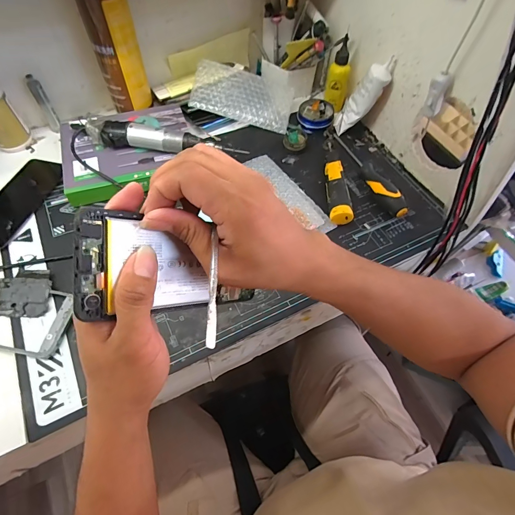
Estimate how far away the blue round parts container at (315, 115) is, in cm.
56.8
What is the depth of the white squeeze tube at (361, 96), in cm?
51.6
